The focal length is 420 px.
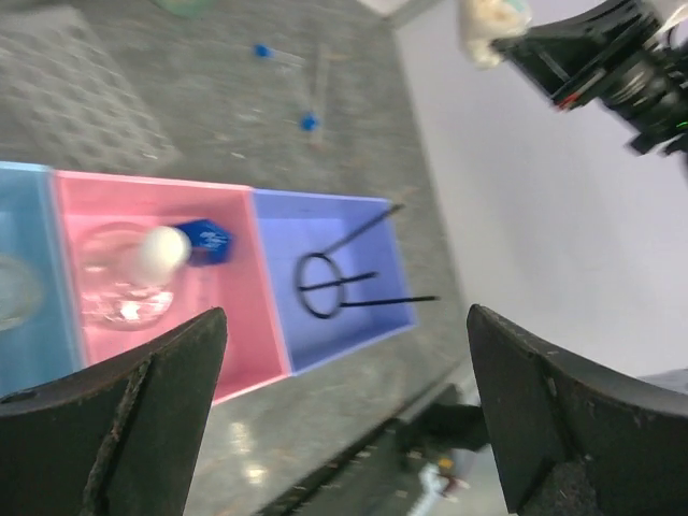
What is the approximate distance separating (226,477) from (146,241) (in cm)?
23.7

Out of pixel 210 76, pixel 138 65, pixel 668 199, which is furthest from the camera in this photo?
pixel 668 199

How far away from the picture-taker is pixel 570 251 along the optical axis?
0.780 m

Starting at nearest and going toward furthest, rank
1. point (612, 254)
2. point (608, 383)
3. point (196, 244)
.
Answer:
point (608, 383)
point (196, 244)
point (612, 254)

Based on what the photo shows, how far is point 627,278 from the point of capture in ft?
2.409

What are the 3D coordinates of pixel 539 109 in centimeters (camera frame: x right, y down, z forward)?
(35.2, -28.0, 78.0)

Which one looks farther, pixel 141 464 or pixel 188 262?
pixel 188 262

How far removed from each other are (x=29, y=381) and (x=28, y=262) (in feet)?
0.253

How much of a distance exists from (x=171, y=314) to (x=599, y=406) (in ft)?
1.146

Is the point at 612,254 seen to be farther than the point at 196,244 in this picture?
Yes

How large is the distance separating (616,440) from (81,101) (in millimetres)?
374

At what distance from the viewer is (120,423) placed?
0.081 meters

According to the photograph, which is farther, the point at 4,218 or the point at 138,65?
the point at 138,65

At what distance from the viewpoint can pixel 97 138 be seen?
0.314 meters

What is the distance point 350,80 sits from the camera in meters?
0.688

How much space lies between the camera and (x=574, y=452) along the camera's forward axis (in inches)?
3.02

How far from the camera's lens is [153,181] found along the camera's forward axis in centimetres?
29.3

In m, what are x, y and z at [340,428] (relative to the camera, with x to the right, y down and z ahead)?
(-0.012, 0.199, 0.495)

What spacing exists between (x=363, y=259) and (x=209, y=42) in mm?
317

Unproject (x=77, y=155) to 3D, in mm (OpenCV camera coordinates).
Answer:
(-199, -76, 305)

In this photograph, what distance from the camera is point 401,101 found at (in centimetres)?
82.2

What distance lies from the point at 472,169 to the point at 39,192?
76.7cm

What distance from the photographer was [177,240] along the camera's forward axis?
0.836 feet
